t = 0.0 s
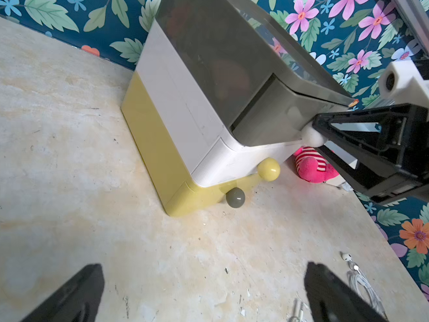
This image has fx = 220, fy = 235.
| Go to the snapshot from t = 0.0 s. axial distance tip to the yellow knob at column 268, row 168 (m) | 0.171 |
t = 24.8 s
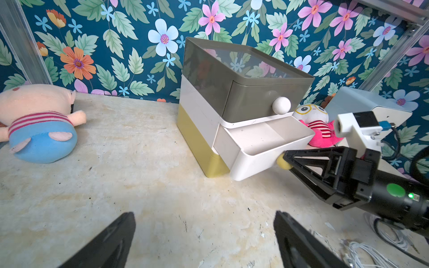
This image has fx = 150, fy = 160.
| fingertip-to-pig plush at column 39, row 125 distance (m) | 0.335 |
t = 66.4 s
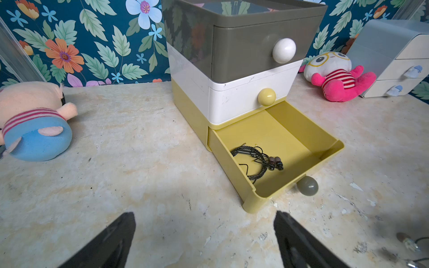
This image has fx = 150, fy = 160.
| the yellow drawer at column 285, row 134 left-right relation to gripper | right |
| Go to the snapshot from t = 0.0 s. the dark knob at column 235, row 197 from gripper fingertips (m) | 0.218 |
